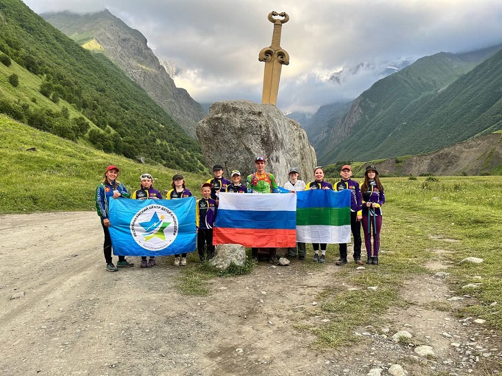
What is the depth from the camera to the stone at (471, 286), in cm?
655.1
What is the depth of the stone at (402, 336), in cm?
485.5
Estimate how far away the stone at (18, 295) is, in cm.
660.5
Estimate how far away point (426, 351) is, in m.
4.445
